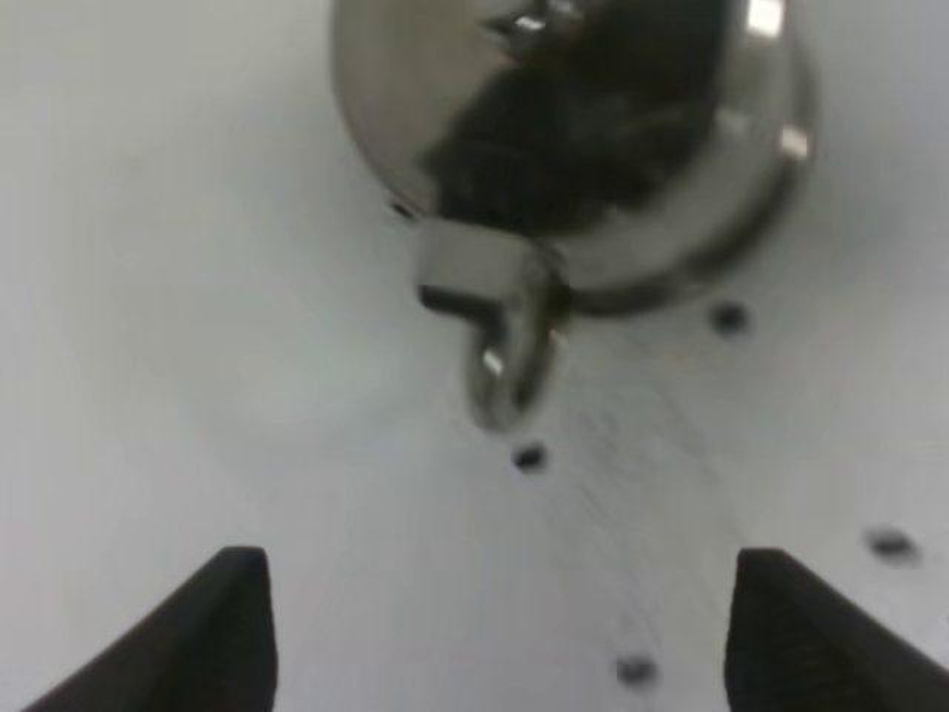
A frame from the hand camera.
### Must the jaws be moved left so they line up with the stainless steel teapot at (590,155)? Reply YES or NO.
NO

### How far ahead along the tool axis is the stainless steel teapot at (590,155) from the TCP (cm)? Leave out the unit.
5.8

